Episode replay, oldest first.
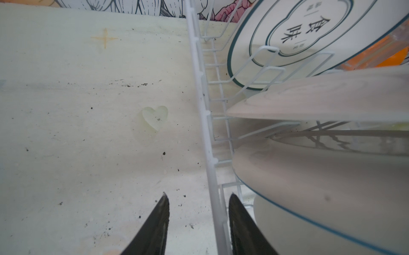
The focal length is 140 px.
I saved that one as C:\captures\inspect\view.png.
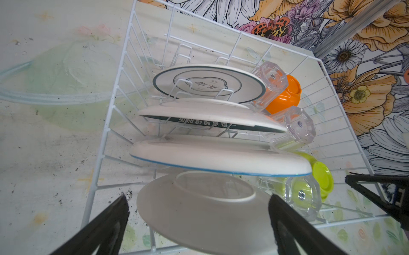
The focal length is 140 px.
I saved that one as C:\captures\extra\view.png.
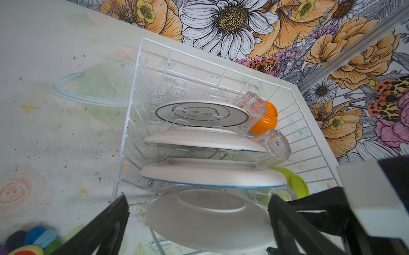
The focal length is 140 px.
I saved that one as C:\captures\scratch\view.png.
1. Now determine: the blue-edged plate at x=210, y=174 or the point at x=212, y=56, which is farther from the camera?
Probably the point at x=212, y=56.
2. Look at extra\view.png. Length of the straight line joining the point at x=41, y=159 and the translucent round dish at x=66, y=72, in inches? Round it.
6 in or so.
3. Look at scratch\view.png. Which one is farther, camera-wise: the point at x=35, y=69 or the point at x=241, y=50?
The point at x=241, y=50, by depth.
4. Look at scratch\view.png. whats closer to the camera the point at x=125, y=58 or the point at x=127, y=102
The point at x=127, y=102 is closer.
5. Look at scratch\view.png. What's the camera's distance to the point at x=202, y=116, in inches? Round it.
12 in from the camera.
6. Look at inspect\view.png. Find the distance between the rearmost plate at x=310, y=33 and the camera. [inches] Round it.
The camera is 6 in from the rearmost plate at x=310, y=33.
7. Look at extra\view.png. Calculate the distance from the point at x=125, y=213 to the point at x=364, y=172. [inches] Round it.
About 26 in.
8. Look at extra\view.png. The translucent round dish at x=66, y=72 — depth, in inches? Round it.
Approximately 10 in.
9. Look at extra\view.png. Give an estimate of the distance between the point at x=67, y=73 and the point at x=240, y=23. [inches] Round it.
Somewhere around 21 in.
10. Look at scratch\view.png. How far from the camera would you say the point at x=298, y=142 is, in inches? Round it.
Close to 21 in.
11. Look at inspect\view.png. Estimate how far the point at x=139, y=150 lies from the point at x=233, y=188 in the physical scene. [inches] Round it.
~5 in
